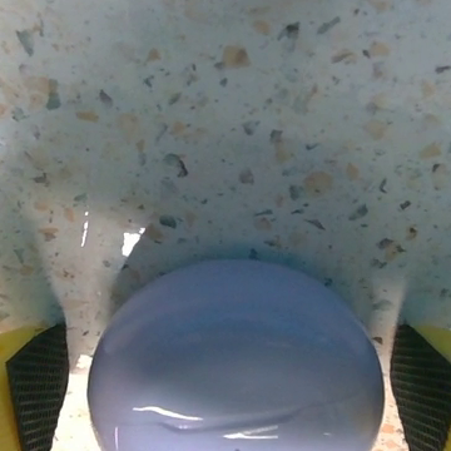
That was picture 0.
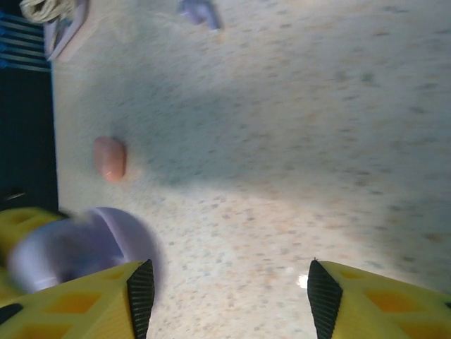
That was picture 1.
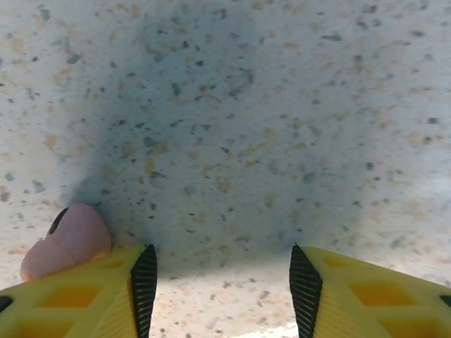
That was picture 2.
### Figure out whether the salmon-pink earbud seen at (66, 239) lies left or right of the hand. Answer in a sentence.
I'd say left.

